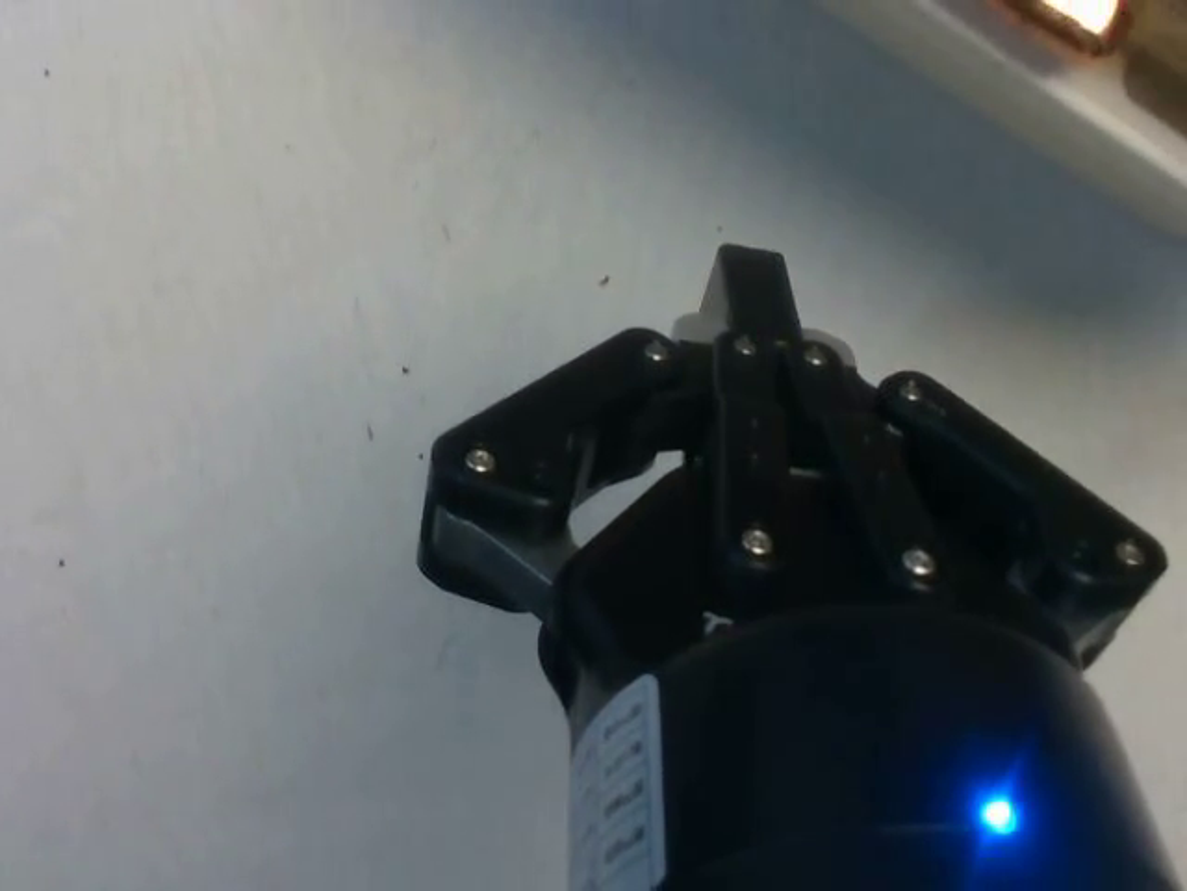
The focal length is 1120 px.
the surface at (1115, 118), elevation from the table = 13.2 centimetres
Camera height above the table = 37.0 centimetres
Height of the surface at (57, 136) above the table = 0.0 centimetres
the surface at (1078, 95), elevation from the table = 13.3 centimetres
